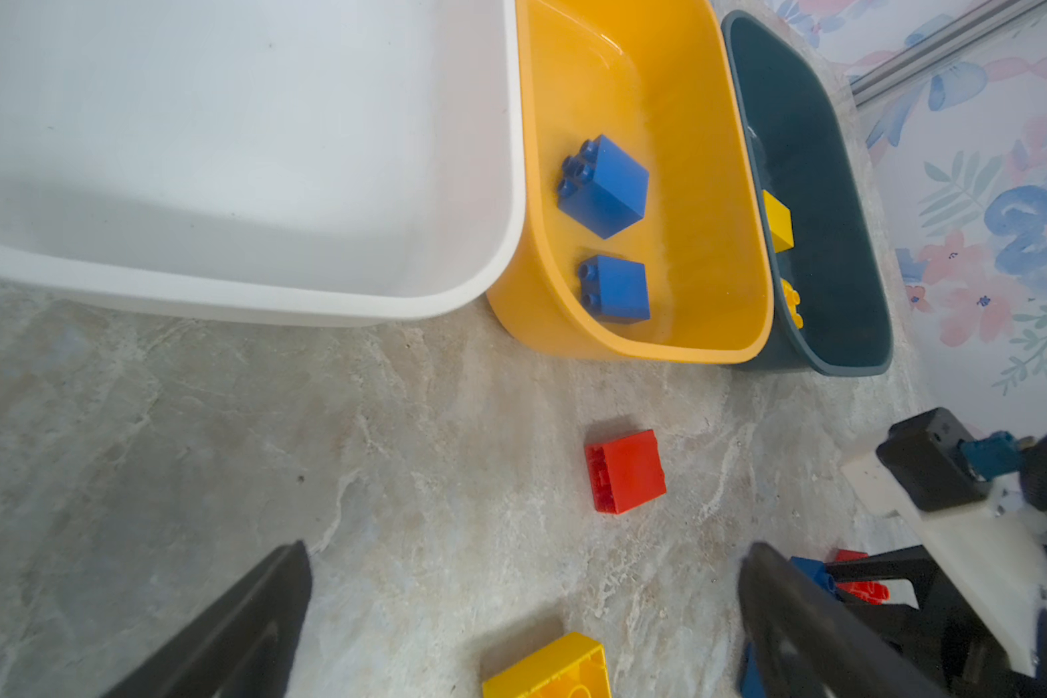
Compared with 20mm, is the blue lego @ [603, 187] narrower? Format: JSON
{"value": false}
Could you work out how the yellow-orange container @ [625, 72] must move to reach the blue lego @ [603, 187], in terms of the camera's left/right, up/down and forward/back? In mm, please. Count right and down and forward as positive. Format: JSON
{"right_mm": -32, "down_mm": 101, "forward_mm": -88}
How should the blue lego @ [603, 187] be displaced, using the camera's left/right, up/down and forward/back directions, so that it sits where the dark teal container @ [799, 158] is? In mm, please. Count right and down and forward as positive. Format: JSON
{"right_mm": 201, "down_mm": -64, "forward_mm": 158}
in the image, relative to the blue lego @ [603, 187], is the square yellow lego @ [781, 211] left or right? Format: JSON
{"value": "right"}
Up or down in the image: which way must the square yellow lego @ [781, 211] move to reach the yellow-orange container @ [625, 72]? Format: JSON
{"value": "up"}
